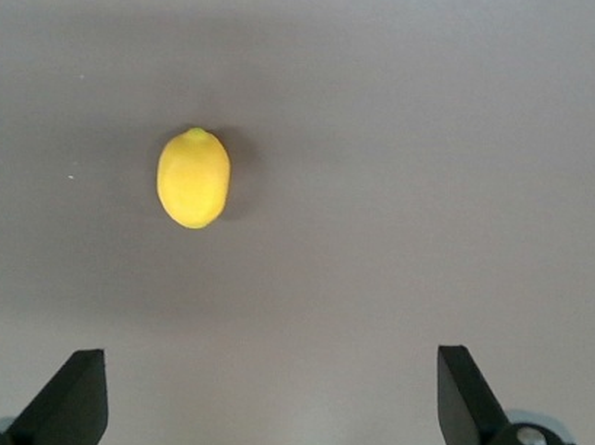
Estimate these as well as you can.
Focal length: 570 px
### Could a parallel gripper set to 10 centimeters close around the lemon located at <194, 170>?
Yes

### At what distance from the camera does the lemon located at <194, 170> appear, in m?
Roughly 0.478 meters from the viewpoint.

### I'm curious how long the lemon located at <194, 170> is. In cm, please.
8.7 centimeters or so.

